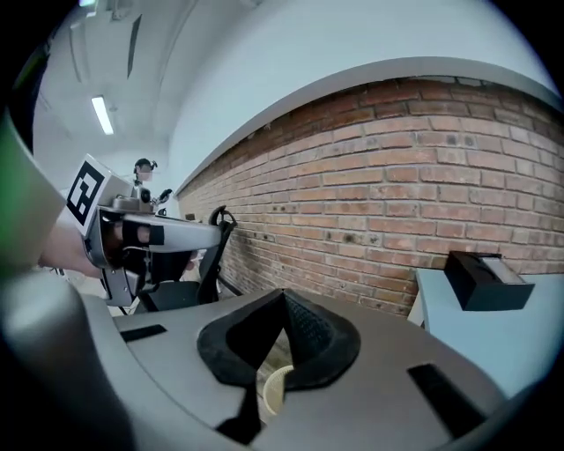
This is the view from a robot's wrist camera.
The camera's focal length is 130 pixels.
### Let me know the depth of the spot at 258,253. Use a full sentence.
The spot at 258,253 appears at a camera distance of 93.8 centimeters.

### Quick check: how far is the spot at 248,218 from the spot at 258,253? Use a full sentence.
A straight line from the spot at 248,218 to the spot at 258,253 would be 26.6 centimeters long.

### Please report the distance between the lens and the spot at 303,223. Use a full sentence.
In camera coordinates, the spot at 303,223 has a depth of 65.3 centimeters.

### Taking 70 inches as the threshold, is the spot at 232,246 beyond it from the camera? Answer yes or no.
no

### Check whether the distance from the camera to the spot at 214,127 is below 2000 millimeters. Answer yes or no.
yes

